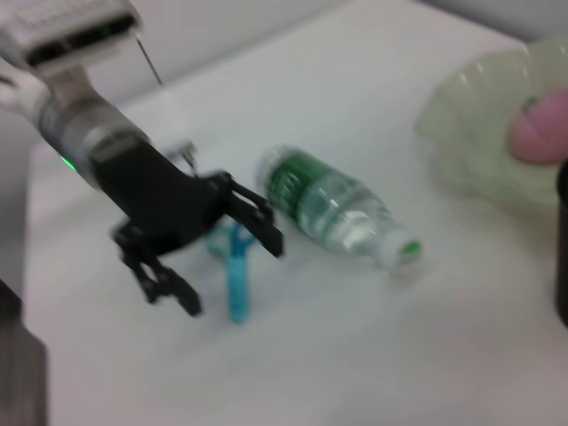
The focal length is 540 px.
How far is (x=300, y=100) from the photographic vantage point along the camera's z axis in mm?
678

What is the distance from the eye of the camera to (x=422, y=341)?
36.5 cm

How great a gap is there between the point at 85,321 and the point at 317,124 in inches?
12.76

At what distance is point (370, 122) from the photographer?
591 mm

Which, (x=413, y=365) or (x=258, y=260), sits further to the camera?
(x=258, y=260)

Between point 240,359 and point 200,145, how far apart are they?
0.340 metres

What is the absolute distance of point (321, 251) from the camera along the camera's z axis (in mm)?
460

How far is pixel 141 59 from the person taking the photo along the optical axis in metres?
0.832

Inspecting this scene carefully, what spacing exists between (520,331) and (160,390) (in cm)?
25.5

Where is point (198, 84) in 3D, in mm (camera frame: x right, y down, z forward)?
(-139, -196, 818)

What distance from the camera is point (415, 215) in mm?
459

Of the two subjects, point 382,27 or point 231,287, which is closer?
point 231,287

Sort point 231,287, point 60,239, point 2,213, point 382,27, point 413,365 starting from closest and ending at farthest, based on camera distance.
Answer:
point 413,365, point 231,287, point 60,239, point 382,27, point 2,213

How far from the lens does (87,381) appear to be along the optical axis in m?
0.429

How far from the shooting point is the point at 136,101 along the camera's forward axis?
851 millimetres

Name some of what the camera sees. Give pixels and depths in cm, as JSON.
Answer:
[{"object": "scissors", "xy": [235, 287], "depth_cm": 44.8}, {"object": "bottle", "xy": [337, 209], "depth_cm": 41.8}]

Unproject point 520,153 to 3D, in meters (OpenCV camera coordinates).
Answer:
(0.192, -0.051, 0.451)

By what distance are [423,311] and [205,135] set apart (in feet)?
1.315
